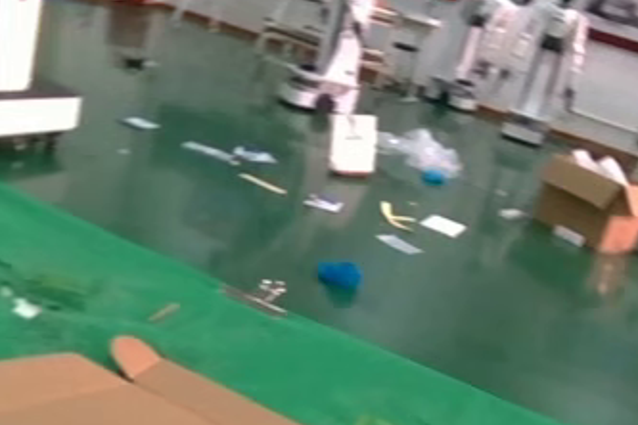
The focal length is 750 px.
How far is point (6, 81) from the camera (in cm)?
303.1
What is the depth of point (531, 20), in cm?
663.2
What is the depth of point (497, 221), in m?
4.37
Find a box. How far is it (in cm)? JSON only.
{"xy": [585, 203], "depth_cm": 416.5}
